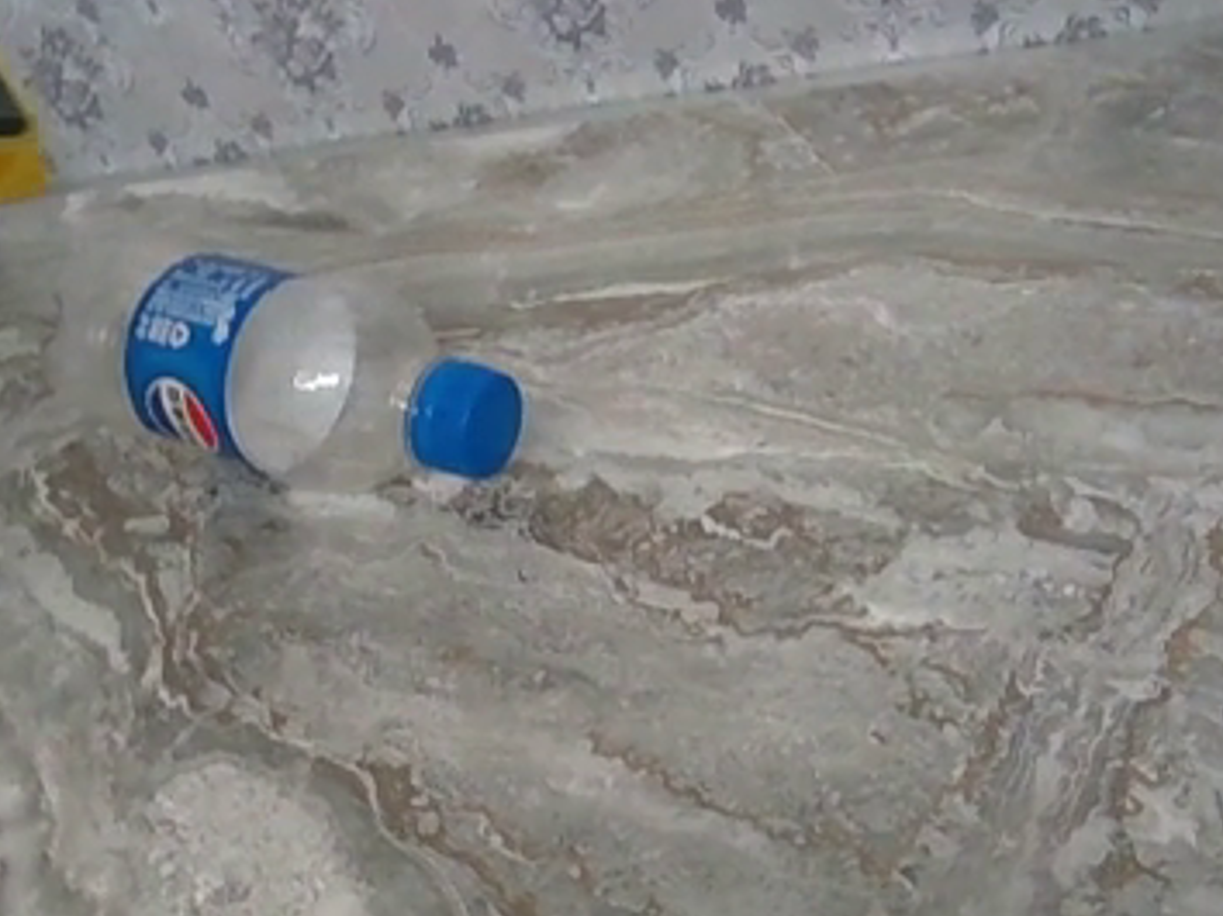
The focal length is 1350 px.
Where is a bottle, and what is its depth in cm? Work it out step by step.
Pixel: (323, 385)
Edge pixels: (273, 481), (308, 276)
Size in the image = sqrt((308 - 273)^2 + (481 - 276)^2) = 208 px
Real size ≈ 5.9 cm
Distance from the camera = focal length * real size / size in the image = 1350 * 5.9 / 208 = 38.3 cm
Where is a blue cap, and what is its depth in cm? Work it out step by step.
Pixel: (468, 406)
Edge pixels: (449, 473), (481, 363)
Size in the image = sqrt((481 - 449)^2 + (473 - 363)^2) = 115 px
Real size ≈ 3.0 cm
Distance from the camera = focal length * real size / size in the image = 1350 * 3.0 / 115 = 35.2 cm
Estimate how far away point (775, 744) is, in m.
0.297
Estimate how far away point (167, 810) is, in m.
0.335
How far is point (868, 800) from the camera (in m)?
0.281
